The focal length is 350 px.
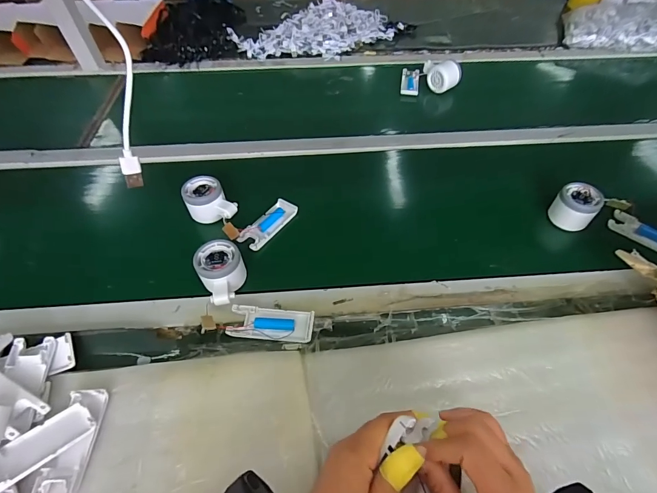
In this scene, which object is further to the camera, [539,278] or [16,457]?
[539,278]

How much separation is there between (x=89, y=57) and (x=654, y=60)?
139.6 centimetres

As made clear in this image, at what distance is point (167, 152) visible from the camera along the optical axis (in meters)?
0.657

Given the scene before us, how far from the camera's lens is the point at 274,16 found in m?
1.111

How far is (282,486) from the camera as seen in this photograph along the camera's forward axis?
1.087 feet

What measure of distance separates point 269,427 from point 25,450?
23.3 cm

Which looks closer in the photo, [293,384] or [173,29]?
[293,384]

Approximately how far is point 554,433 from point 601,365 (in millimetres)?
101

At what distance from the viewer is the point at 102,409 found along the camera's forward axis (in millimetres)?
380

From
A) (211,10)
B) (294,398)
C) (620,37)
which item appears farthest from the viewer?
(211,10)

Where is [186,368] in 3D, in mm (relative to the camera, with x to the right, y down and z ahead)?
(-164, 142, 412)

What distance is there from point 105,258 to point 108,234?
0.047m

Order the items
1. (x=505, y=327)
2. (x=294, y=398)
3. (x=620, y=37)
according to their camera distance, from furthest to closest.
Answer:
(x=620, y=37) → (x=505, y=327) → (x=294, y=398)

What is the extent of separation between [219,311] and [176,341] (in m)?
0.060

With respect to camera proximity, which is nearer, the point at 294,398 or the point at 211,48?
the point at 294,398

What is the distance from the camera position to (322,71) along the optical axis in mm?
911

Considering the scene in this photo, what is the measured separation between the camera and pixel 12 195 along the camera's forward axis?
0.603 meters

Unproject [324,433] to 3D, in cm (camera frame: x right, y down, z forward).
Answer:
(-0.4, 19.3, 36.1)

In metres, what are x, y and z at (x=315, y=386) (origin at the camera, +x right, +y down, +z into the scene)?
(-0.014, 0.157, 0.392)

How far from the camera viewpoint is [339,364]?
0.407 metres

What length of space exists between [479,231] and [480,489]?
1.817ft

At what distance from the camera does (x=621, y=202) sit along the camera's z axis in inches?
21.36

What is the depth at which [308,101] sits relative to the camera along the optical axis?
844mm
